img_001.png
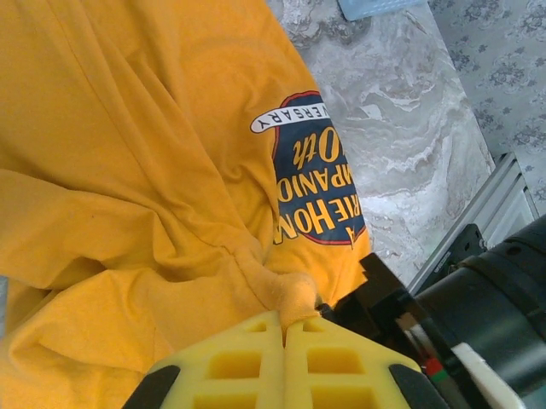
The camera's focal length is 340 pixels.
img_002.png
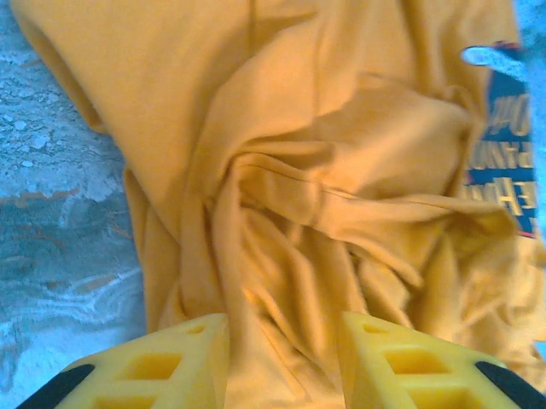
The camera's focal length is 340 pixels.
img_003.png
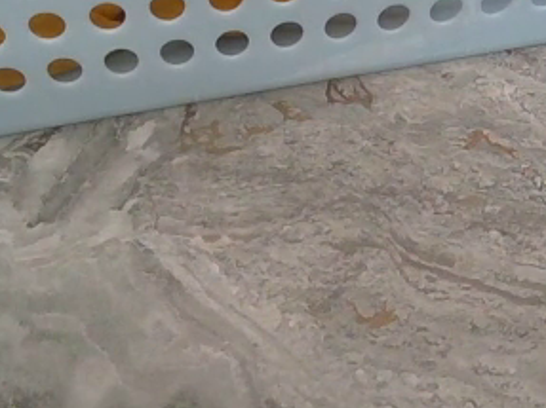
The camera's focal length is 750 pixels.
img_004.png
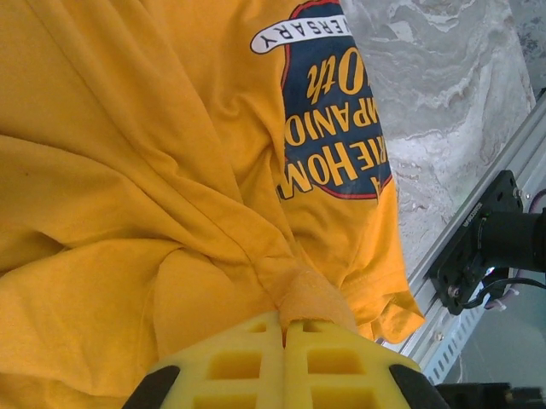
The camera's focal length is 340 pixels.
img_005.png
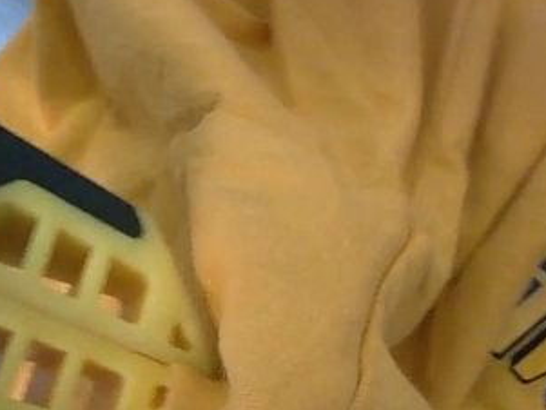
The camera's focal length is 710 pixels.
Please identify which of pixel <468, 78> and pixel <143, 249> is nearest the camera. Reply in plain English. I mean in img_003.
Comparing pixel <468, 78> with pixel <143, 249>, the nearer to the camera is pixel <143, 249>.
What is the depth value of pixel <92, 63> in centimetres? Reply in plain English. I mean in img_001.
The z-distance from the camera to pixel <92, 63> is 21.3 cm.
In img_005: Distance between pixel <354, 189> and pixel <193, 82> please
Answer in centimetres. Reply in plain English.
The actual distance between pixel <354, 189> and pixel <193, 82> is close to 4.9 cm.
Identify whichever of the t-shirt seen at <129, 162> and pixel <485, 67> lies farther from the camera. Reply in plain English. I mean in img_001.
Of the t-shirt seen at <129, 162> and pixel <485, 67>, the one sitting further away is pixel <485, 67>.
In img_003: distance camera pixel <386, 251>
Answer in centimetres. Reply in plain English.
The depth of pixel <386, 251> is 18.3 cm.
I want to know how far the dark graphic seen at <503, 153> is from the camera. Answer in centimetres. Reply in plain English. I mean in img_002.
The z-distance from the camera to the dark graphic seen at <503, 153> is 26.2 cm.
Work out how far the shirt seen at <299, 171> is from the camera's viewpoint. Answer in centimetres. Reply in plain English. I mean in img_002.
From the look of it, the shirt seen at <299, 171> is 12.5 cm from the camera.
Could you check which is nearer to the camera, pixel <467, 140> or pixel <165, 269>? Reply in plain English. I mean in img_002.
In the depth comparison of pixel <467, 140> and pixel <165, 269>, the closer one is pixel <165, 269>.
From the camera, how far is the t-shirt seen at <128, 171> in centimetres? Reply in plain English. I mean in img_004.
The z-distance from the camera to the t-shirt seen at <128, 171> is 16.5 cm.
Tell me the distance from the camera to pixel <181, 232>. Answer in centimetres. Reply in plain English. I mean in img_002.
The depth at pixel <181, 232> is 12.9 cm.
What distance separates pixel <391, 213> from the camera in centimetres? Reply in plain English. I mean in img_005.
Seen from the camera, pixel <391, 213> lies at a depth of 14.0 cm.
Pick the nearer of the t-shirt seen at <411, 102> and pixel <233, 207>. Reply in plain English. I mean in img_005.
Depth-wise, of the t-shirt seen at <411, 102> and pixel <233, 207>, the nearer is pixel <233, 207>.
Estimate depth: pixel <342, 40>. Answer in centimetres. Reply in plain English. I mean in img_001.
In camera coordinates, pixel <342, 40> has a depth of 39.1 cm.
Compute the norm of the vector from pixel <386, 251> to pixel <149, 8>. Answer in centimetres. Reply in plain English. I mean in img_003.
The distance separating pixel <386, 251> and pixel <149, 8> is roughly 8.4 cm.
